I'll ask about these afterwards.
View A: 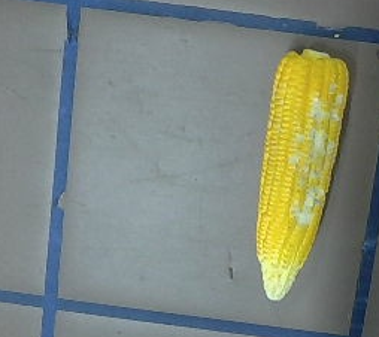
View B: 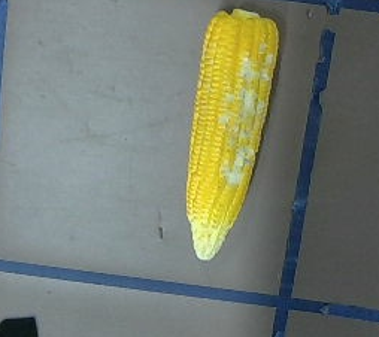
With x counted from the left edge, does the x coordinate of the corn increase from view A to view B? no
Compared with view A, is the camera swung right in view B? yes
